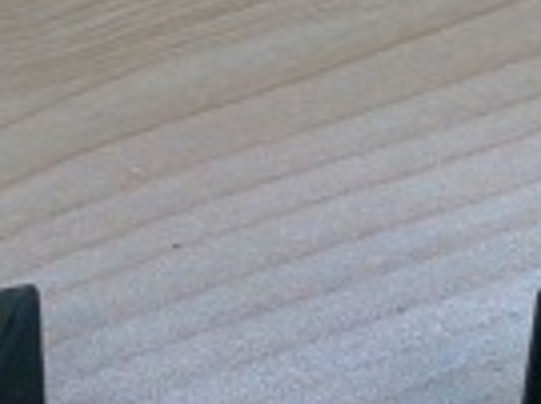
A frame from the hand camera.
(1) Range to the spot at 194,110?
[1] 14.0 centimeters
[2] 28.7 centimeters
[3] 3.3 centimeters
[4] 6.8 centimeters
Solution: [1]
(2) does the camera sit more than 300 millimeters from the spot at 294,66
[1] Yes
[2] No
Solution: [2]
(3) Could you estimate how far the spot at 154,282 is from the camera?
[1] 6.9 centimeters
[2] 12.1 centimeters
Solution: [2]
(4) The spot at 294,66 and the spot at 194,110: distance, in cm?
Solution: 1.9 centimeters
